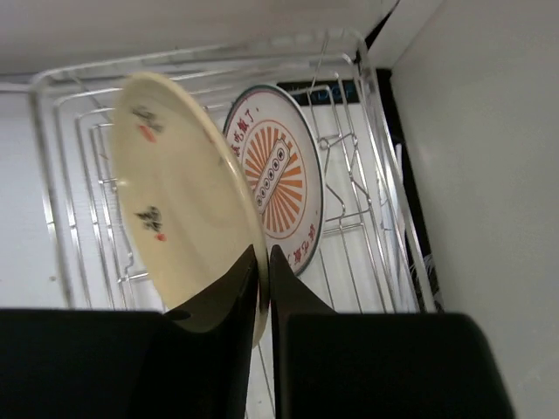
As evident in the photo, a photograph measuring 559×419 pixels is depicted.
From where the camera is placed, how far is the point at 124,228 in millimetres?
391

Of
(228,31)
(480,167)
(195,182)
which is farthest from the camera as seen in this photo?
(228,31)

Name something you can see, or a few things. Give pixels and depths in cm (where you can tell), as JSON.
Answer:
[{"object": "cream round plate", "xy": [175, 209], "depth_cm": 21.1}, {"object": "silver wire dish rack", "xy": [52, 175]}]

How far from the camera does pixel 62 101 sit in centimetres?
39.6

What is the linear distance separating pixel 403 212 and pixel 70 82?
43.8 cm

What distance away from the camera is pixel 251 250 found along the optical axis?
0.441ft

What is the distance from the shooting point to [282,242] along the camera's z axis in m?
0.322

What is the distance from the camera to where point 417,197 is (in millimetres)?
464

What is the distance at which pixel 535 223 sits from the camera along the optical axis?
29.1 centimetres

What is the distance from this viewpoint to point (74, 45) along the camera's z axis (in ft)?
1.212

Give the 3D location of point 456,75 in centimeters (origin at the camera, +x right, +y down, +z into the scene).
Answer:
(18.7, -14.8, 35.9)

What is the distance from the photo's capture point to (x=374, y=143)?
1.438 ft

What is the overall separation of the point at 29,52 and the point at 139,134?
0.286 meters

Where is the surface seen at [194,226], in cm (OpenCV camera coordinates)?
(-5.0, 0.7, 20.1)

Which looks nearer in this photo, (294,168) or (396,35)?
(294,168)

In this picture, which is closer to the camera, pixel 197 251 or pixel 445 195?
pixel 197 251

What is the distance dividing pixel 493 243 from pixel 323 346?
0.379 m

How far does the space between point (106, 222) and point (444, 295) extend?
43.0cm
